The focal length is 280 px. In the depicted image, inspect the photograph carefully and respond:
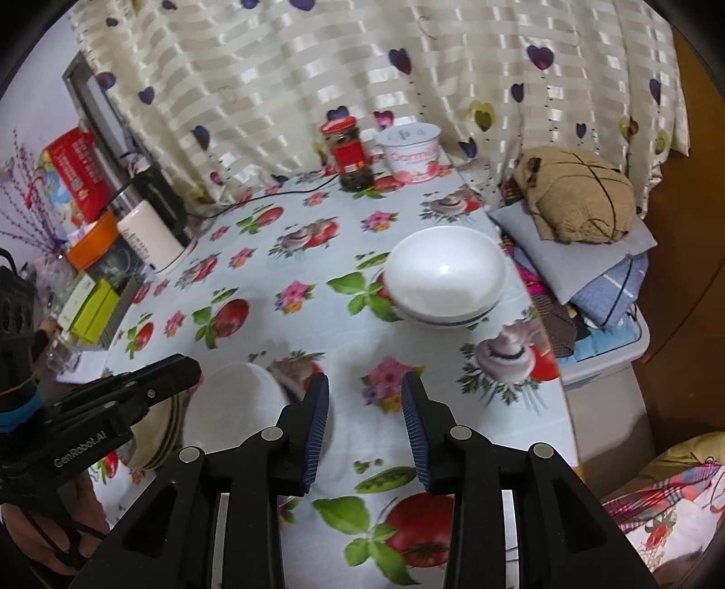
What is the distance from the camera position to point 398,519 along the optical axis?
0.172m

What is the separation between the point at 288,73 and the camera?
39.6cm

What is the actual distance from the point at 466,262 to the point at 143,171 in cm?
59.5

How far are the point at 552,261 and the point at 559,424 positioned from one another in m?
0.405

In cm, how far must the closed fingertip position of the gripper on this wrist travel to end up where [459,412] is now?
12.7

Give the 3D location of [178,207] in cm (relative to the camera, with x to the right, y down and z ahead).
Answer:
(-38.4, -21.1, 46.4)

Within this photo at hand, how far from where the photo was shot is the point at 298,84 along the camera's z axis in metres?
0.408

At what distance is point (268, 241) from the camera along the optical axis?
0.460 meters

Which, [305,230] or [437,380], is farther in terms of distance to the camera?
[305,230]

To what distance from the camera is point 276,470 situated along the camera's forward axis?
65 mm

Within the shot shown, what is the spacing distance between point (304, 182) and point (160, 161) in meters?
0.355

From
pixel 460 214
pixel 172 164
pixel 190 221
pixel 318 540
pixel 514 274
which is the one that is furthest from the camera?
pixel 190 221

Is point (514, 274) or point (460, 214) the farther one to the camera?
point (460, 214)

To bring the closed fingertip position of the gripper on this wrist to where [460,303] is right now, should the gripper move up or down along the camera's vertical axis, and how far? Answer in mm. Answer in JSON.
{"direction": "up", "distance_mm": 41}

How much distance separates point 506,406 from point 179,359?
0.246 metres

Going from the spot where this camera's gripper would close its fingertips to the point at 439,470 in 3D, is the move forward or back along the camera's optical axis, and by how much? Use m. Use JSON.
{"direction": "back", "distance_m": 0.063}

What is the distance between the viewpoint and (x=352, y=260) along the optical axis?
364 mm

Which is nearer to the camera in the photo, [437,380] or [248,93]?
[437,380]

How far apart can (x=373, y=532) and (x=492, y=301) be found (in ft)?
0.683

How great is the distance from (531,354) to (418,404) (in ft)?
0.600

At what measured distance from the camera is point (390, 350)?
0.881 ft

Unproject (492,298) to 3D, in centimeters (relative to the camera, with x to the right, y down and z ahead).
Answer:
(10.3, -0.8, 20.4)

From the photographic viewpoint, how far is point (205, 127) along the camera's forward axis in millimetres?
424

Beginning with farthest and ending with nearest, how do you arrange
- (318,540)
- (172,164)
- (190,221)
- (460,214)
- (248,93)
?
(190,221), (172,164), (248,93), (460,214), (318,540)

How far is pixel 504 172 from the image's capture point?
1.797 ft

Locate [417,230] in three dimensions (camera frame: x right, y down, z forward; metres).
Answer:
(0.075, -0.106, 0.366)

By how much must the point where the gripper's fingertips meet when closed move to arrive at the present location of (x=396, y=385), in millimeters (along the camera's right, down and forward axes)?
(30, 34, 115)
